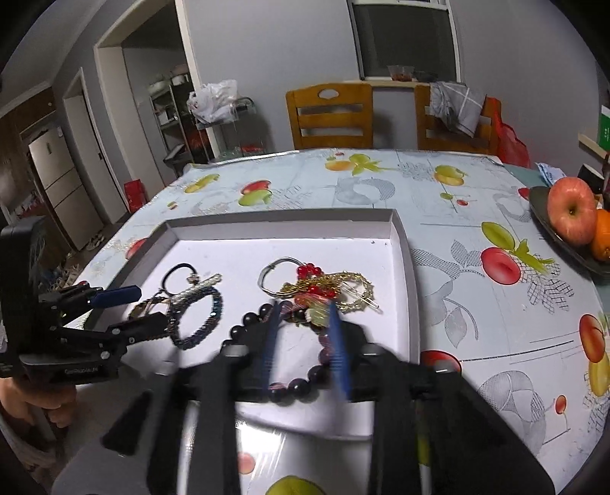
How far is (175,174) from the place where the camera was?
230.6cm

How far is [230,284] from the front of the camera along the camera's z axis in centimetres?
22.3

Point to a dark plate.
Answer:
(544, 221)

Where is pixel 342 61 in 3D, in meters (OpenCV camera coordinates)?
(0.191, -0.908, 0.853)

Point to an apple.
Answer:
[572,209]

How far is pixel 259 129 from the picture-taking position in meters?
1.213

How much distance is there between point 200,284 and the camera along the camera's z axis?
0.223 metres

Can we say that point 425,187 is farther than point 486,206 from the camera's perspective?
Yes

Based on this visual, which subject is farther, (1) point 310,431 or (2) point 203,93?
(2) point 203,93

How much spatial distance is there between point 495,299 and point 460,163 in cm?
33.0

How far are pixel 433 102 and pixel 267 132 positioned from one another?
35.36 inches

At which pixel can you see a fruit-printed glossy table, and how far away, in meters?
(477, 213), 0.245 meters

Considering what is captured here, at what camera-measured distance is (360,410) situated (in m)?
0.118

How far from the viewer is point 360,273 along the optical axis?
20.3 cm

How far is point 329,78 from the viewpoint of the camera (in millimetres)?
927

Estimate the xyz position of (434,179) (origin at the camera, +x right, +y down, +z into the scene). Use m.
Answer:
(0.215, -0.114, 0.326)

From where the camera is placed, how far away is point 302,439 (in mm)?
111

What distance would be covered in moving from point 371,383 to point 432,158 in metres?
0.461

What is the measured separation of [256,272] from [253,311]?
4.6 centimetres

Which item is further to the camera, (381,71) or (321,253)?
(381,71)
